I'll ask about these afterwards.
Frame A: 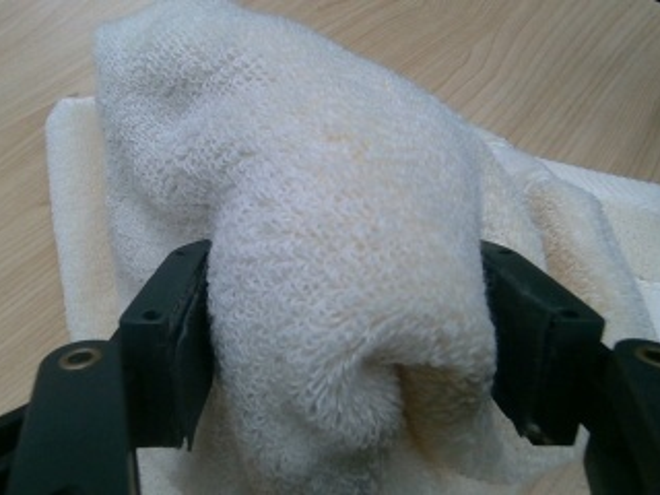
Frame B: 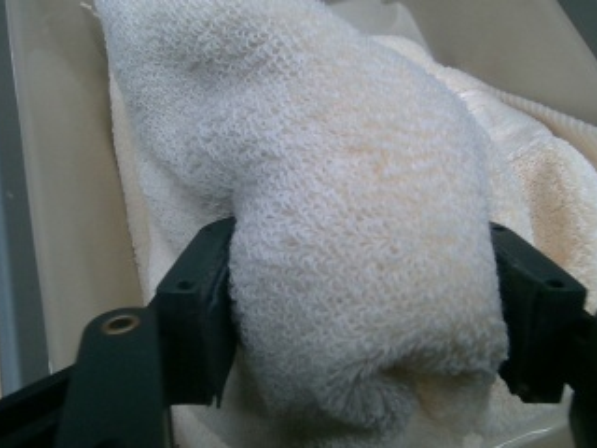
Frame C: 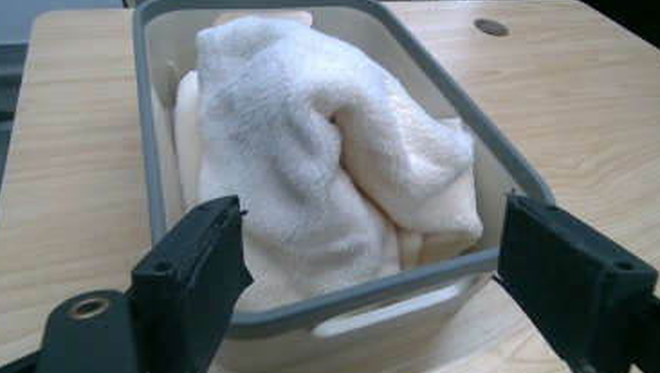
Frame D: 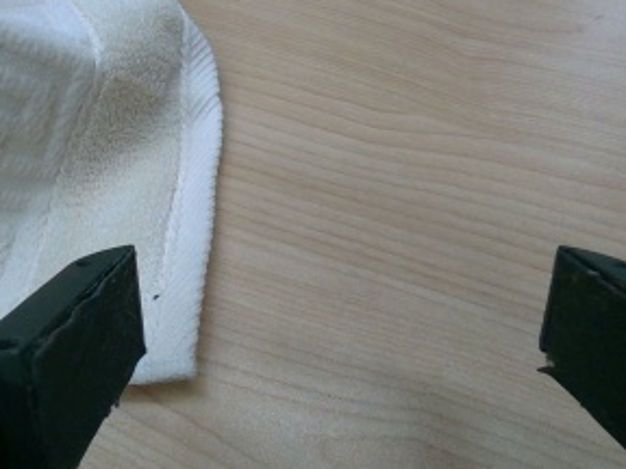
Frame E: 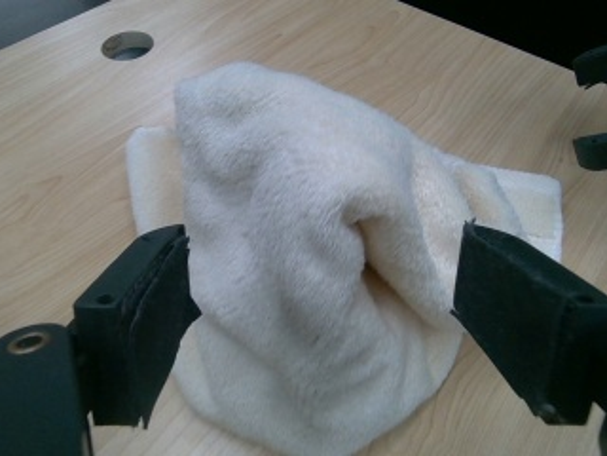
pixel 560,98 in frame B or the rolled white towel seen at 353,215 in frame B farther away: pixel 560,98 in frame B
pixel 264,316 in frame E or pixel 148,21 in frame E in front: pixel 264,316 in frame E
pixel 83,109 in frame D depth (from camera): 15.7 centimeters
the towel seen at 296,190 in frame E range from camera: 13.2 centimeters
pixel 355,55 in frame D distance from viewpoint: 20.9 centimeters
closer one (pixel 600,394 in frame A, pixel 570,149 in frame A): pixel 600,394 in frame A
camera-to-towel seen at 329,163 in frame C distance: 16.4 centimeters
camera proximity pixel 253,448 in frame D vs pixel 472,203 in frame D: pixel 253,448 in frame D
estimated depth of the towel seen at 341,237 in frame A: 7.3 centimeters
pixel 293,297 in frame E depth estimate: 13.8 centimeters
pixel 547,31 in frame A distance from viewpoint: 29.3 centimeters
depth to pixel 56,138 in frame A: 19.5 centimeters
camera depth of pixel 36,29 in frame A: 26.2 centimeters
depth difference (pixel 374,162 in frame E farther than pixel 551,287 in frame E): 6.2 centimeters
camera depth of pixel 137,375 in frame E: 7.1 centimeters
